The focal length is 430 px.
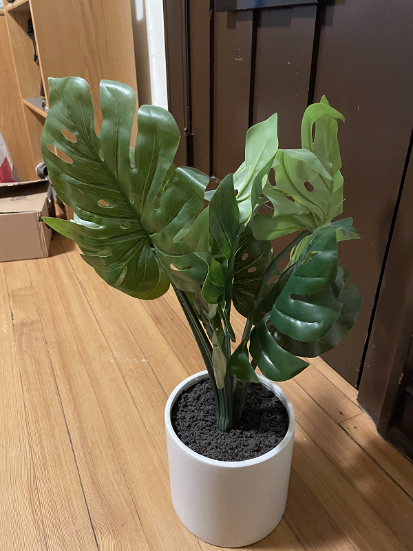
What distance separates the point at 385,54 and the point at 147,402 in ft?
3.13

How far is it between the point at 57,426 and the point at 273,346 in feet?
2.41

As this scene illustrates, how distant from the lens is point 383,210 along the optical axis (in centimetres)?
91

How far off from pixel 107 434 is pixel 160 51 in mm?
1380

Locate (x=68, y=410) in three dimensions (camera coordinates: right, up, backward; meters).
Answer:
(-0.35, -0.35, -1.09)

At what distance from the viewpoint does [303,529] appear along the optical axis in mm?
829

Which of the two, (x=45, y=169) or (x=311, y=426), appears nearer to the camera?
(x=311, y=426)

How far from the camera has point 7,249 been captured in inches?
70.7

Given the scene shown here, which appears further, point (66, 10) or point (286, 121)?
point (66, 10)

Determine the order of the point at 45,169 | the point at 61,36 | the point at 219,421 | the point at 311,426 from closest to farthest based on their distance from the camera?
the point at 219,421 → the point at 311,426 → the point at 61,36 → the point at 45,169

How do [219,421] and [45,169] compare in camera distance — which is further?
[45,169]

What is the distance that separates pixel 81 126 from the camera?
46cm

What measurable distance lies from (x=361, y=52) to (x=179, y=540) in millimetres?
1026

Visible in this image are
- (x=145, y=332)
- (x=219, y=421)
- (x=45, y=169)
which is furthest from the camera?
(x=45, y=169)

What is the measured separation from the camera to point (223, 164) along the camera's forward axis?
151cm

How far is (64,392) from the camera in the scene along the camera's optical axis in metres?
1.15

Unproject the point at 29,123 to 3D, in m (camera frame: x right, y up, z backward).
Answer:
(-0.96, 0.83, -2.31)

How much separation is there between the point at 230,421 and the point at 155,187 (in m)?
0.44

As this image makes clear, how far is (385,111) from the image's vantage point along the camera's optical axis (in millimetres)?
846

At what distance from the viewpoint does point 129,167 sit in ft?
1.64

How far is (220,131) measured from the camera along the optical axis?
1.47m

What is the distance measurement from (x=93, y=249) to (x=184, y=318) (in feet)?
2.91

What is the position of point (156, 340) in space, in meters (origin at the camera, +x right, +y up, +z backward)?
(-0.16, -0.20, -1.33)
